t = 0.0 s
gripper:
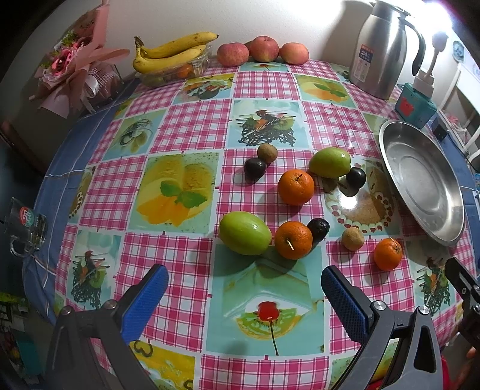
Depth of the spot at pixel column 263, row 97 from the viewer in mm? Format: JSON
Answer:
{"answer_mm": 281}
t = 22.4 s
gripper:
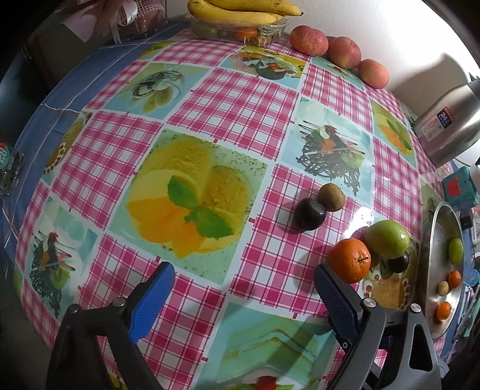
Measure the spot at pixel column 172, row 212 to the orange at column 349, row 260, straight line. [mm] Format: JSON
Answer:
{"answer_mm": 145}
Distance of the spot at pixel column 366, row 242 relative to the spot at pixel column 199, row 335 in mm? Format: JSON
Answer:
{"answer_mm": 172}
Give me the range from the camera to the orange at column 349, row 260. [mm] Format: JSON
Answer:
{"answer_mm": 120}
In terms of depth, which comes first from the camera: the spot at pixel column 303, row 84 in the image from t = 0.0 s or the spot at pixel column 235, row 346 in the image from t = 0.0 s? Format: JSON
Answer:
{"answer": "spot at pixel column 235, row 346 in the image from t = 0.0 s"}
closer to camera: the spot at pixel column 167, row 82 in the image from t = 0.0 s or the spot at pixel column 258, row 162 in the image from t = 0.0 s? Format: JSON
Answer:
{"answer": "spot at pixel column 258, row 162 in the image from t = 0.0 s"}
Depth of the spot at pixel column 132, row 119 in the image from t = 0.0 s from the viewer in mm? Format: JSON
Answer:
{"answer_mm": 296}
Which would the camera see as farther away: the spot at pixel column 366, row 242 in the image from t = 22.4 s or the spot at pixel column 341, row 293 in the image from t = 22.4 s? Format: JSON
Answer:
{"answer": "spot at pixel column 366, row 242 in the image from t = 22.4 s"}
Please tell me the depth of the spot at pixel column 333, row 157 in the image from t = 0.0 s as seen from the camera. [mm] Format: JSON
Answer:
{"answer_mm": 184}
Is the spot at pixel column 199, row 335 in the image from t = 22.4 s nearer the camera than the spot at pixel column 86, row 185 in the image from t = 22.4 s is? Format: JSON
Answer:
{"answer": true}
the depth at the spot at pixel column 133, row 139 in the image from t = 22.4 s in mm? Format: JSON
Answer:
{"answer_mm": 158}
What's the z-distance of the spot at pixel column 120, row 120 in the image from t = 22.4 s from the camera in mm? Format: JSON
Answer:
{"answer_mm": 161}
